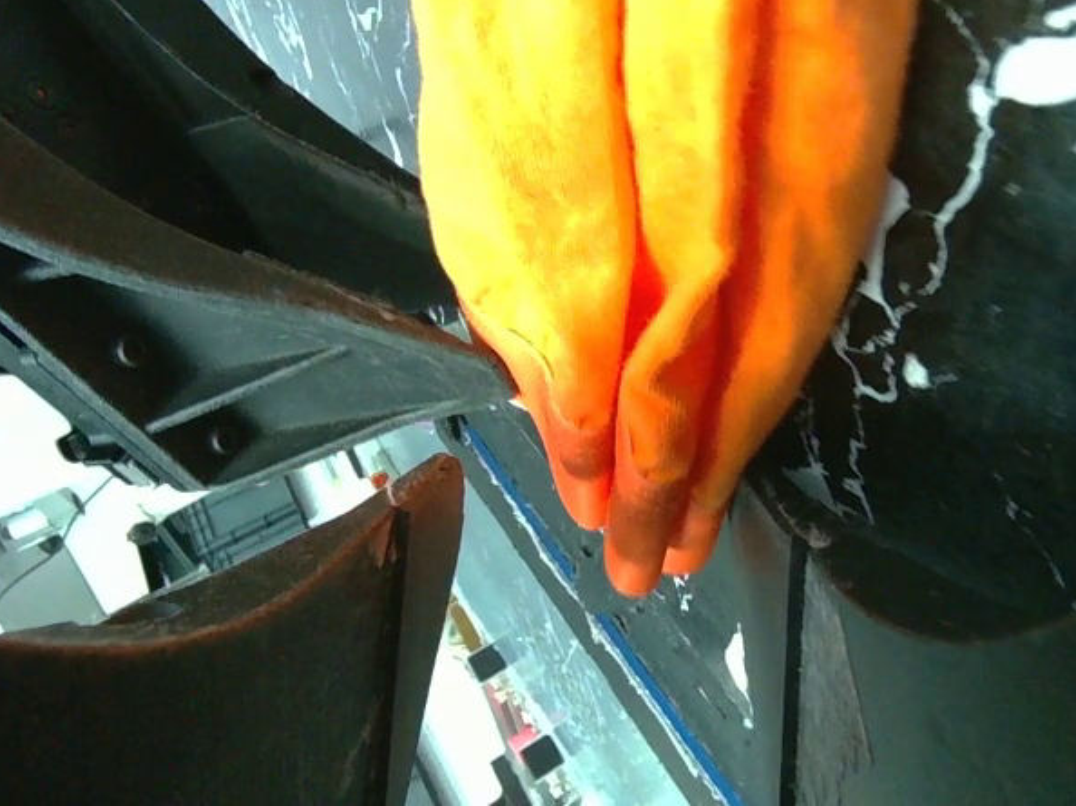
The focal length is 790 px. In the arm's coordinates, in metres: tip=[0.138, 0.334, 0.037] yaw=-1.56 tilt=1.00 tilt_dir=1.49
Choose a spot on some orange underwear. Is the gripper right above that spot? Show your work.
Orange underwear: pixel (662, 172)
Where the gripper would land: (704, 414)
Gap right in the picture: about 0.015 m, ignoring height (the point only appears left of the landing spot because of the viewpoint)
Gap up in the picture: about 0.071 m
Picture right, in the arm's axes = (cos(yaw), sin(yaw)) = (cos(-1.56), sin(-1.56)) = (0.011, -1.000)
Picture up, in the arm's axes = (-sin(yaw), cos(yaw)) = (1.000, 0.011)
Move = gap right * picture right + gap up * picture up = 0.015 * (0.011, -1.000) + 0.071 * (1.000, 0.011) = (0.071, -0.014) m
Goal = tip + move = (0.138, 0.334) + (0.071, -0.014) = (0.209, 0.320) m
Length of the move = sqrt(0.071^2 + (-0.014)^2) = 0.072 m
Lined up (within 0.02 m)? 0.072 >= 0.02, so no
